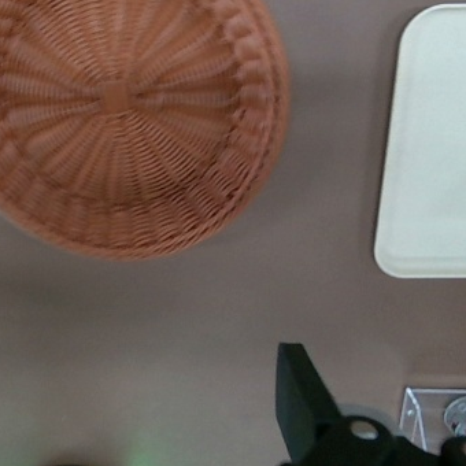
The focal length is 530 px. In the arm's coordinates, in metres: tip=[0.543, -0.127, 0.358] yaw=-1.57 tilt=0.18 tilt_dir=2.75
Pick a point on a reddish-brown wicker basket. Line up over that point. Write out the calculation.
Reddish-brown wicker basket: at (115, 70)
Where the gripper would land: (174, 114)
Gap right in the picture ≈ -0.053 m
Gap up in the picture ≈ 0.041 m
Picture right, in the arm's axes = (cos(yaw), sin(yaw)) = (cos(-1.57), sin(-1.57)) = (0.001, -1.000)
Picture up, in the arm's axes = (-sin(yaw), cos(yaw)) = (1.000, 0.001)
Move = gap right * picture right + gap up * picture up = -0.053 * (0.001, -1.000) + 0.041 * (1.000, 0.001) = (0.041, 0.053) m
New position = tip + move = (0.543, -0.127) + (0.041, 0.053) = (0.584, -0.074) m
Distance to move = sqrt(0.041^2 + 0.053^2) = 0.067 m
Lined up before moving (within 0.02 m)? 0.067 >= 0.02, so no
